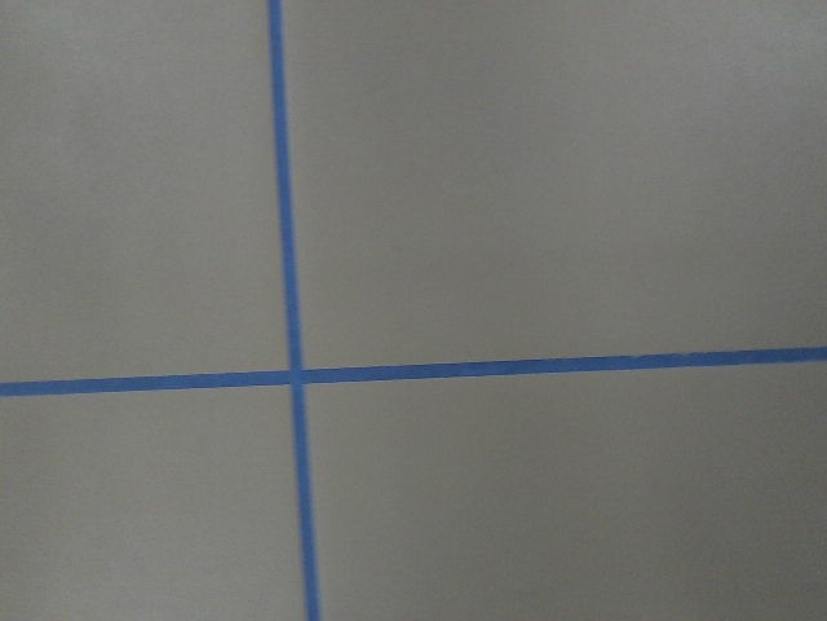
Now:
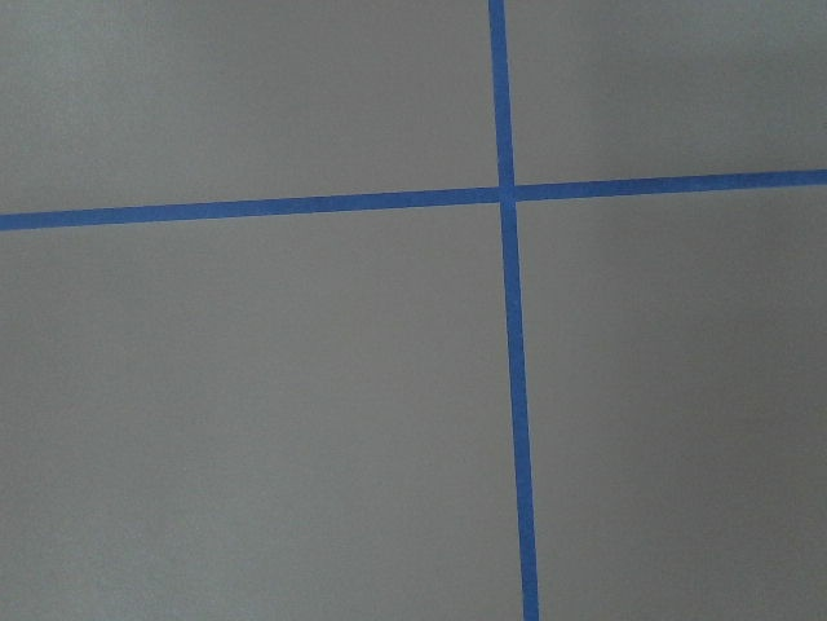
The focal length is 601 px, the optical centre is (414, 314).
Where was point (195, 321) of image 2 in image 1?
[26, 485]
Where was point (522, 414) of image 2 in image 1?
[306, 578]
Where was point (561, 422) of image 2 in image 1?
[341, 587]
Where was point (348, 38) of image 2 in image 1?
[161, 238]
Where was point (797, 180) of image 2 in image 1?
[560, 366]
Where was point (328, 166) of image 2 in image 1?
[142, 350]
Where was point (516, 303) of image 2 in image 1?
[302, 476]
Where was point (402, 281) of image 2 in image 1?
[202, 454]
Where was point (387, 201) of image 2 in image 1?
[190, 382]
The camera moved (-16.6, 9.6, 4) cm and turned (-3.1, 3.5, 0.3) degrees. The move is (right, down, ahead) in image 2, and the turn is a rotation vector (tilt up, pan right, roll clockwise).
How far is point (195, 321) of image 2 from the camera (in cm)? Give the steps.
In image 1: (26, 485)
Lens distortion: small
With the camera's turn undone = (26, 485) rotated by (3.1, -3.5, -0.3) degrees = (-21, 459)
Disparity in x = -21 - 195 = -216 px
Pixels from centre = -21 - 414 = -435 px
Depth = (focal length × move right - pixels from centre × move ahead) / disparity = (601 × (-16.6) - (-435) × 4) / (-216) = (-9976.6 - (-1740)) / (-216) = -8236.6 / (-216) = 38.1 cm
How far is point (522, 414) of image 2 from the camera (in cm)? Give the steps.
In image 1: (306, 578)
Lens distortion: small
With the camera's turn undone = (306, 578) rotated by (3.1, -3.5, -0.3) degrees = (272, 544)
Disparity in x = 272 - 522 = -250 px
Pixels from centre = 272 - 414 = -142 px
Depth = (focal length × move right - pixels from centre × move ahead) / disparity = (601 × (-16.6) - (-142) × 4) / (-250) = (-9976.6 - (-568)) / (-250) = -9408.6 / (-250) = 37.6 cm
